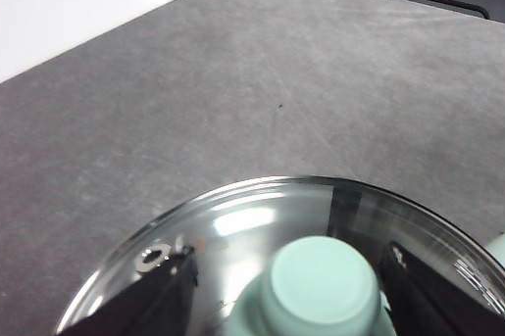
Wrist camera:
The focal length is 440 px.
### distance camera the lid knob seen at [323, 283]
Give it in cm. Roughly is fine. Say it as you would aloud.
Eleven centimetres

